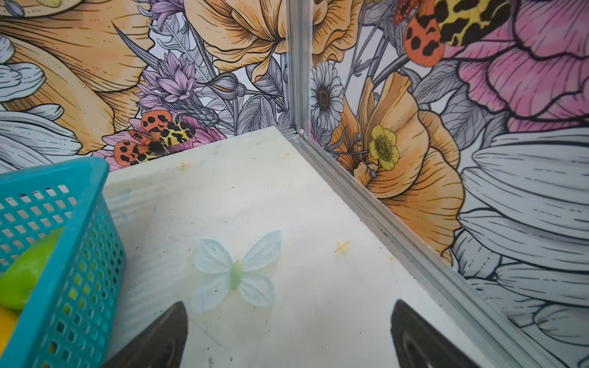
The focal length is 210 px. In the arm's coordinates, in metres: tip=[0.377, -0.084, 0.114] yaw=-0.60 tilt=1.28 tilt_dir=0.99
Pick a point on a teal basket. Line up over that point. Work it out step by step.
Teal basket: pixel (50, 197)
Going straight down, the gripper lands at: (295, 364)
Error right in the picture ≈ -0.227 m
Error up in the picture ≈ 0.108 m
Picture right, in the arm's axes = (cos(yaw), sin(yaw)) = (cos(-0.60), sin(-0.60)) = (0.825, -0.565)
Picture up, in the arm's axes = (-sin(yaw), cos(yaw)) = (0.565, 0.825)
Move = error right × picture right + error up × picture up = -0.227 × (0.825, -0.565) + 0.108 × (0.565, 0.825) = (-0.126, 0.217) m
Goal = tip + move = (0.377, -0.084) + (-0.126, 0.217) = (0.251, 0.133) m
Length of the move = √((-0.126)² + 0.217²) = 0.251 m
Already lined up (within 0.02 m)? 0.251 ≥ 0.02, so no
